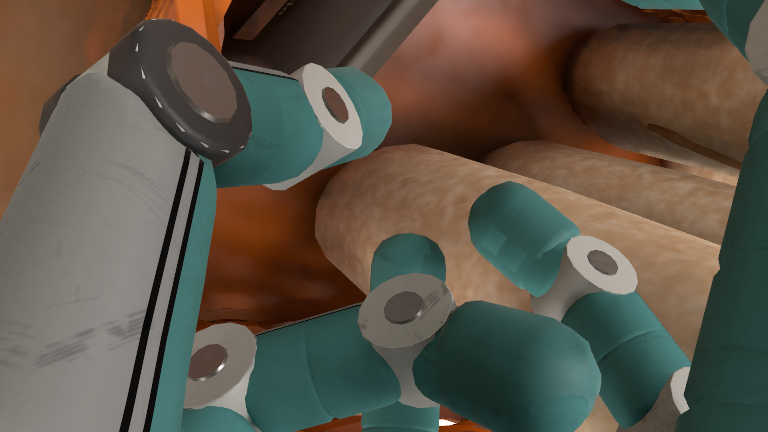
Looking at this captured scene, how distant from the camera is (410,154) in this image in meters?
0.321

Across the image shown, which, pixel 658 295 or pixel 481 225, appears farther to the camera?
pixel 658 295

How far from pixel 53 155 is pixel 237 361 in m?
0.053

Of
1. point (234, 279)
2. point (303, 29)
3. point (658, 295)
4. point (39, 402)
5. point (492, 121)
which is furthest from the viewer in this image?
point (492, 121)

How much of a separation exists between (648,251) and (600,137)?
0.766 feet

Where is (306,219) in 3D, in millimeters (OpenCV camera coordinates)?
(-43, 2, 354)

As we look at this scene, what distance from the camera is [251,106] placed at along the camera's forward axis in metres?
0.083

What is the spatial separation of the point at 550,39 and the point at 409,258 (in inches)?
11.45

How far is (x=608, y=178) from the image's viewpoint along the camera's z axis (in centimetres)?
30.3

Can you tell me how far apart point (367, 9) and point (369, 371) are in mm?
167

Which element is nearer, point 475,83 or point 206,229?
point 206,229

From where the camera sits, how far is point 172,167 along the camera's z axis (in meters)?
0.063

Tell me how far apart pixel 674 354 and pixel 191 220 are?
9.2 cm

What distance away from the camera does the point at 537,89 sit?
1.316 feet

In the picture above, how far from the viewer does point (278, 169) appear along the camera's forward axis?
9.4cm

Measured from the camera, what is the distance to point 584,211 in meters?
0.225

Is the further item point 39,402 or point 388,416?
point 388,416

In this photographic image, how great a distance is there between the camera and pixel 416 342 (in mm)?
97

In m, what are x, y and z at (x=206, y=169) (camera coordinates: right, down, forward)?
(-0.019, -0.005, 0.068)

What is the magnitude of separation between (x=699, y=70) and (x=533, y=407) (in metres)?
0.279

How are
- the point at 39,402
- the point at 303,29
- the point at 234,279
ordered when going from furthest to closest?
the point at 234,279, the point at 303,29, the point at 39,402

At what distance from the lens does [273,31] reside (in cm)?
24.9

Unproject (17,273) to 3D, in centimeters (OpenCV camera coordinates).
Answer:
(-2.9, 0.5, 5.1)
